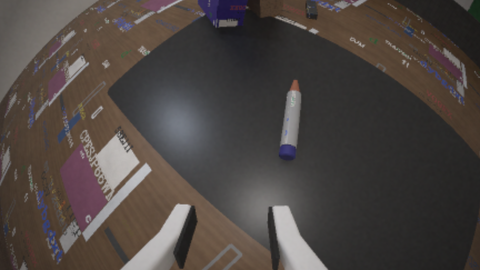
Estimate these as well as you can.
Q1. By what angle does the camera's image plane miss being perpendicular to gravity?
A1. 28°

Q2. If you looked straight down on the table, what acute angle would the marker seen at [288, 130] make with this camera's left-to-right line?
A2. 77°

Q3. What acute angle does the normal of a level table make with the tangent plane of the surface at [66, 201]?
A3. 90°

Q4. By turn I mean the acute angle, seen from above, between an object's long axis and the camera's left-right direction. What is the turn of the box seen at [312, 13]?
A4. 78°

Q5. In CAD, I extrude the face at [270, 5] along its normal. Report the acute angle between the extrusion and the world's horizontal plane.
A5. 0°

